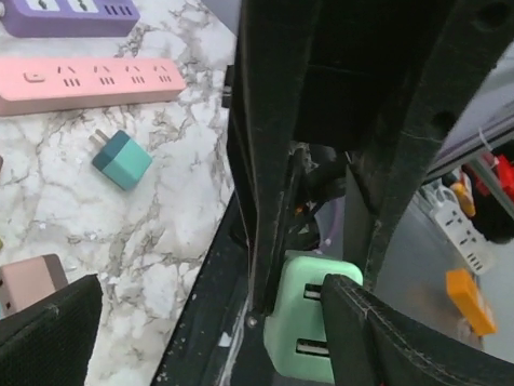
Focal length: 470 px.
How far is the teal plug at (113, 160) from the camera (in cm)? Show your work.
Real span: about 4.4 cm
Edges: (103, 173), (131, 139)
Span in the image = sqrt((131 - 103)^2 + (173 - 139)^2) = 44 px
Depth = focal length * real span / span in the image = 470 * 4.4 / 44 = 47.0 cm
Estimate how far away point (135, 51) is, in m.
0.57
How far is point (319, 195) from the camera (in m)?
0.54
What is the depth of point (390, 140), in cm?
15.0
